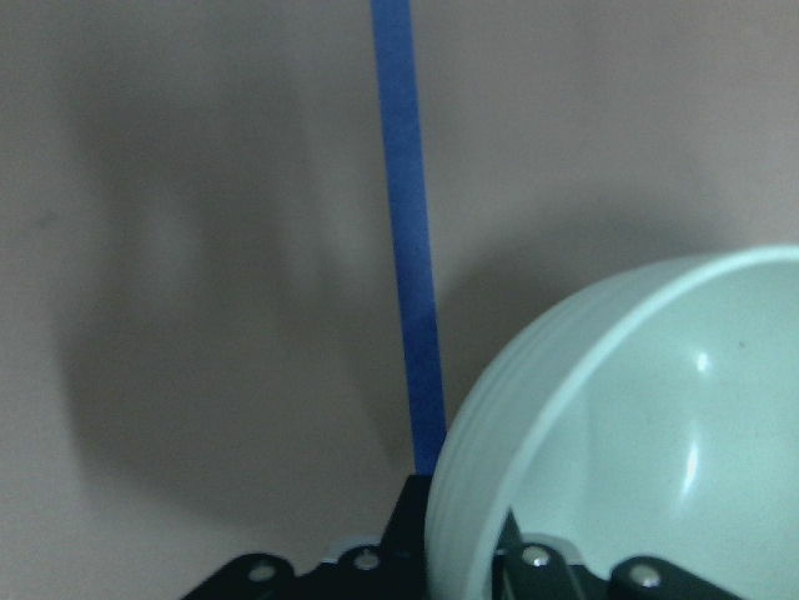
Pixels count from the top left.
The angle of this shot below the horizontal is 73 degrees.
